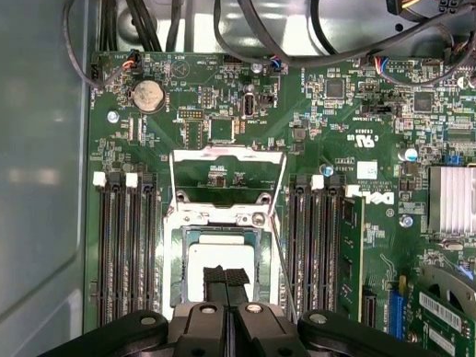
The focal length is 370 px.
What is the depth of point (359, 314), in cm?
20.5
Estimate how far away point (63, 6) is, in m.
0.203
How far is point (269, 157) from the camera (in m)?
0.240
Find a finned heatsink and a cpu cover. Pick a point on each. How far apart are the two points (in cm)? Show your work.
Finned heatsink: at (460, 200), depth: about 22.6 cm
Cpu cover: at (251, 155), depth: about 24.0 cm
Difference across the image: about 13.3 cm
Depth difference = 24.0 - 22.6 = 1.4 cm
Straight-line distance = sqrt(difference across the image^2 + depth difference^2) = sqrt(13.3^2 + 1.4^2) = 13.4 cm
